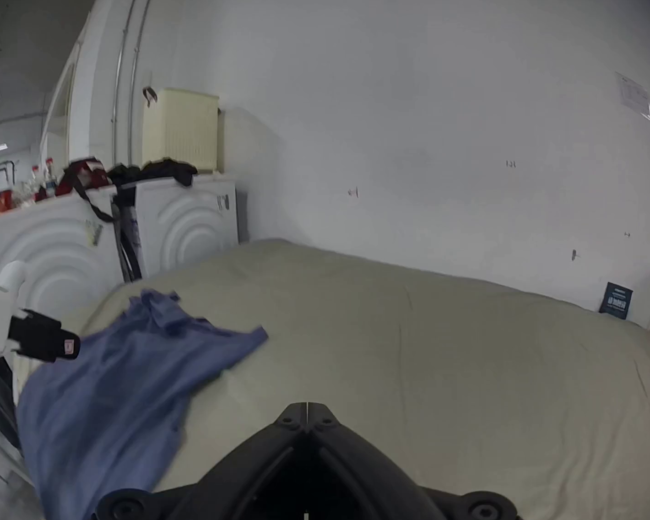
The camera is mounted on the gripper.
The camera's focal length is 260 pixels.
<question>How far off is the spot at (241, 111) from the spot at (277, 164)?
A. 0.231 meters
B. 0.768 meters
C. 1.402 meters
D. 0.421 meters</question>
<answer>D</answer>
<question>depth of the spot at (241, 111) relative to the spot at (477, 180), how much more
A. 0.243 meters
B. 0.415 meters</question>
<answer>B</answer>
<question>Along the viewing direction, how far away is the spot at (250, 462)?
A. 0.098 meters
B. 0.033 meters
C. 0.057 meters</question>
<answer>C</answer>
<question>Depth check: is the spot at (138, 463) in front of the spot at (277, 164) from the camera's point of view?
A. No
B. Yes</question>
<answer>B</answer>
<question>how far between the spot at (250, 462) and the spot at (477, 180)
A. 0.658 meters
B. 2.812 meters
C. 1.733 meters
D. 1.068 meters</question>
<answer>D</answer>
